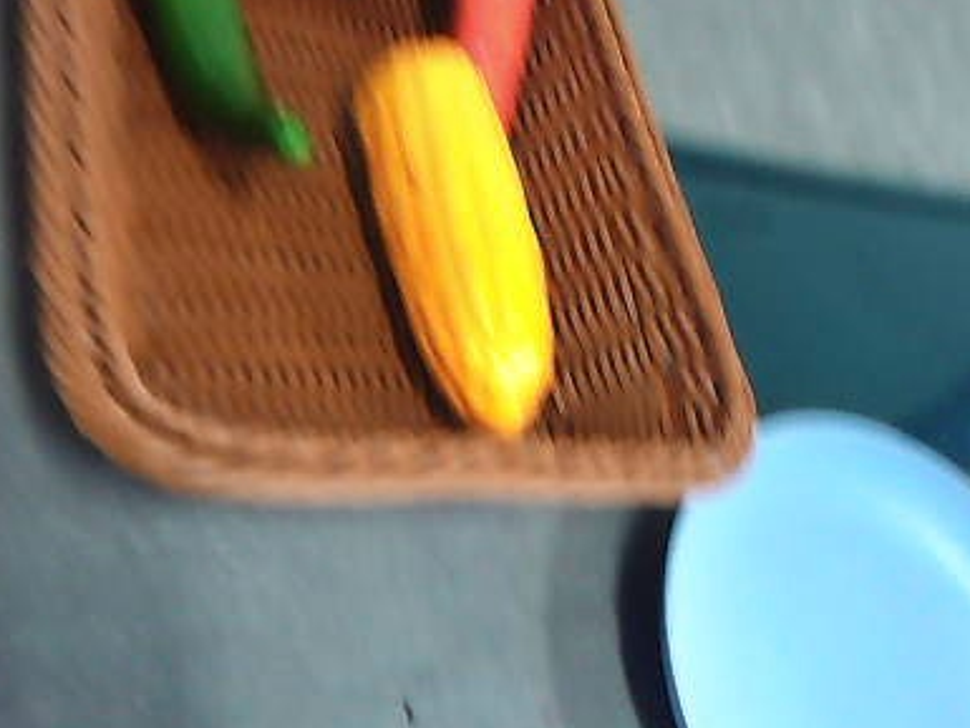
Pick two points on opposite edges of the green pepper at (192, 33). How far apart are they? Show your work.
True size ~ 3.0 cm
Edge pixels: (151, 49), (243, 14)
Size in pixels = sqrt((243 - 151)**2 + (49 - 14)**2) = 98 px
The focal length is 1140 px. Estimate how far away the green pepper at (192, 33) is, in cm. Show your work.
Depth = focal length * true size / size in pixels = 1140 * 3.0 / 98 = 34.9 cm
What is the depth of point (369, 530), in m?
0.33
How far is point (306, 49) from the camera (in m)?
0.39
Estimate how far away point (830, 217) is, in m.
0.52
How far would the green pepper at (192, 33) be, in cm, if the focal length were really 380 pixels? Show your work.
Depth = focal length * true size / size in pixels = 380 * 3.0 / 98 = 11.6 cm
